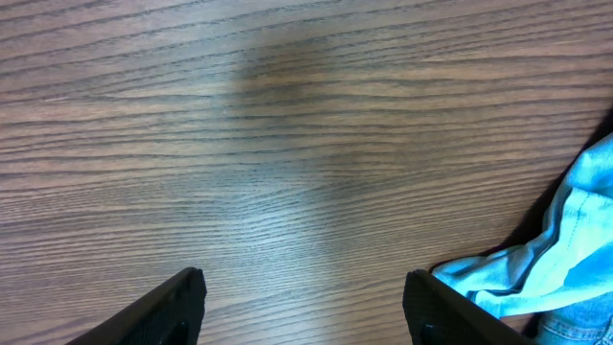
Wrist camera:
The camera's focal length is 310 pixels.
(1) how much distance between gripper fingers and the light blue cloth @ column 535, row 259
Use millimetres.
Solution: About 197 mm.
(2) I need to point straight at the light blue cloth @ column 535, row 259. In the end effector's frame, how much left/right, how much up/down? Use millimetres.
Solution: Right: 158 mm, down: 71 mm.
